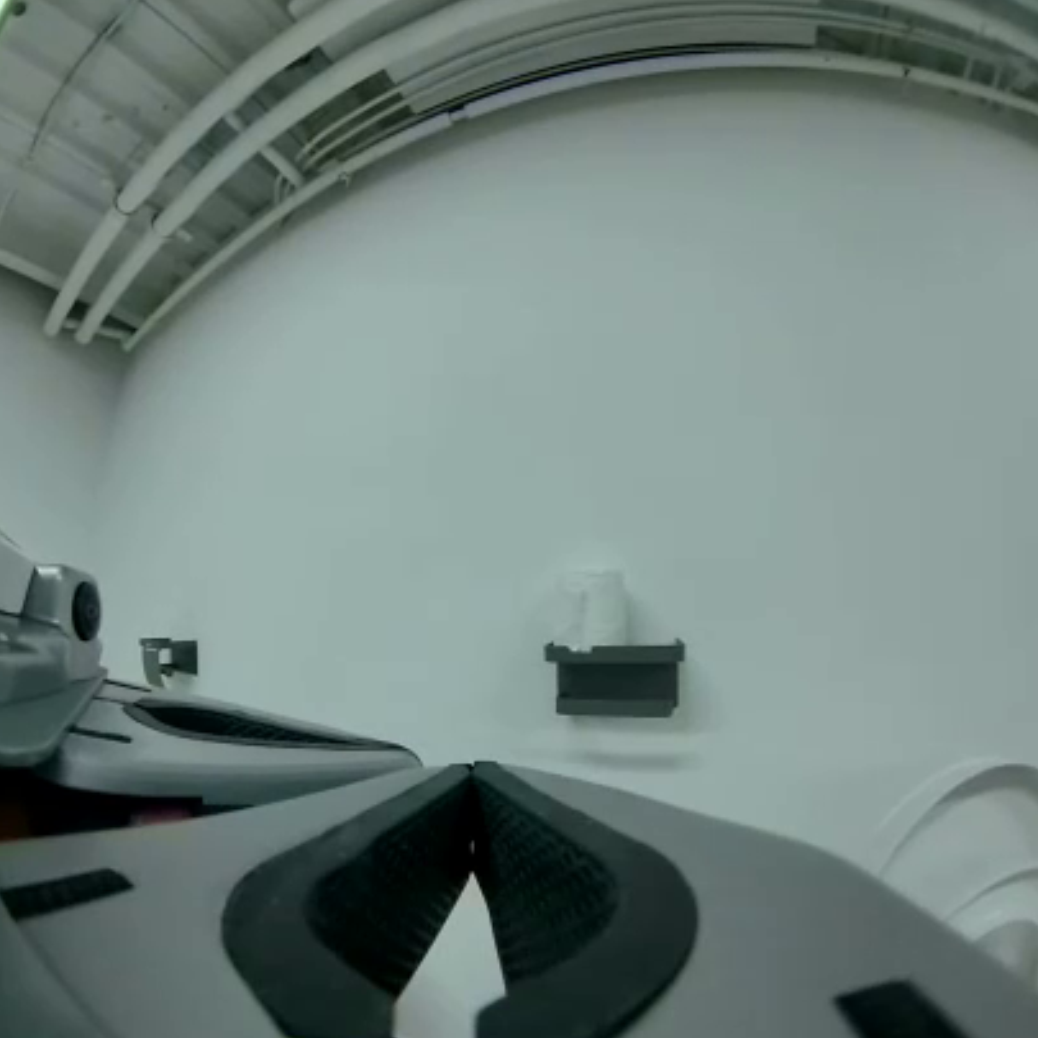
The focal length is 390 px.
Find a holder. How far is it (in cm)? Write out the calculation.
Position in the image: (616, 675)
Endpoints: (557, 680), (678, 677)
Span in pixels = √((678 - 557)² + (680 - 677)²) = 121 px
Real span ≈ 17.1 cm
Distance = focal length · real span / span in pixels = 390 · 17.1 / 121 = 55.1 cm
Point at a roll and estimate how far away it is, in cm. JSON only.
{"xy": [601, 606], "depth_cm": 46.2}
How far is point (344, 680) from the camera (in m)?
0.718
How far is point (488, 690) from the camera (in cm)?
60.3
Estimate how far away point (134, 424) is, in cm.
140.0
